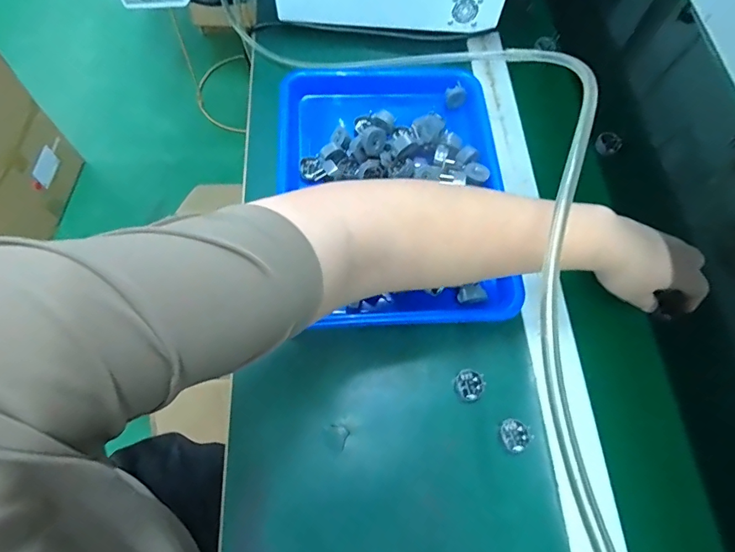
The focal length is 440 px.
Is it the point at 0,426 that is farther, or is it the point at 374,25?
the point at 374,25

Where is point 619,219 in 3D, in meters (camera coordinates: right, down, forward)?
(0.215, -0.048, 0.377)

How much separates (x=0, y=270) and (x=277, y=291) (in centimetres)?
11.5

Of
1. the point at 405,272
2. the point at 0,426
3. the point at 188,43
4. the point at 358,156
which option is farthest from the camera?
the point at 188,43

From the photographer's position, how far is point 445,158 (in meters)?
0.511

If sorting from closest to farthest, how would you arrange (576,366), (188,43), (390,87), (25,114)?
(576,366)
(390,87)
(25,114)
(188,43)

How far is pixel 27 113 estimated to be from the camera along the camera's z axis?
1.154 meters

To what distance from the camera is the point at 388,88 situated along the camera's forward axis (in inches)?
22.64

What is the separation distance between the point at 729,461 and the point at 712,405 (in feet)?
0.317

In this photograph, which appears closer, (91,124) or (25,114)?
(25,114)

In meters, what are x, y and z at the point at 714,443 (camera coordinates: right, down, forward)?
(0.581, 0.281, 0.739)

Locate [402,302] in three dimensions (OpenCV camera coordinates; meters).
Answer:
(0.035, 0.027, 0.446)

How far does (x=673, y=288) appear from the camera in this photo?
1.518 ft

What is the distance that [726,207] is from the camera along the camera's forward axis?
39.75 inches

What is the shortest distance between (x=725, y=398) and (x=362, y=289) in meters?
0.783

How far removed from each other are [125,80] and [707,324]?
2048 millimetres

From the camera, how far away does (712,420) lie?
0.758 metres

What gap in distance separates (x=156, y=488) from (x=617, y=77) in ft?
4.001

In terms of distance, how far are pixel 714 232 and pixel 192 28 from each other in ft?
5.748

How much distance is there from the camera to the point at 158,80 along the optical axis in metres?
1.697

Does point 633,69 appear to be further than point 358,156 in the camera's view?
Yes

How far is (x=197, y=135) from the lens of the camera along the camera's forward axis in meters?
1.694

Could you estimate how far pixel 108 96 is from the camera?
5.717 ft
